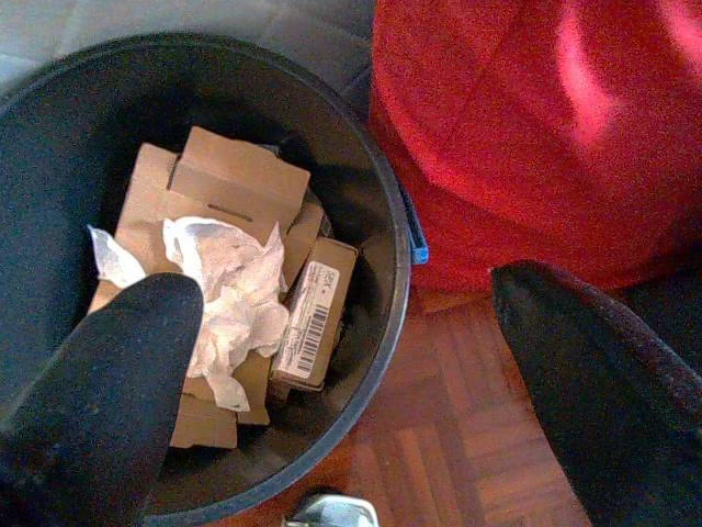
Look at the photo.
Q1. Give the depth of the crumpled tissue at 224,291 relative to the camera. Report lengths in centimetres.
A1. 38.3 cm

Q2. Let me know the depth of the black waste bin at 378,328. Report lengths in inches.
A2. 10.5 in

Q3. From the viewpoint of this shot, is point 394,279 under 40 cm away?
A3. yes

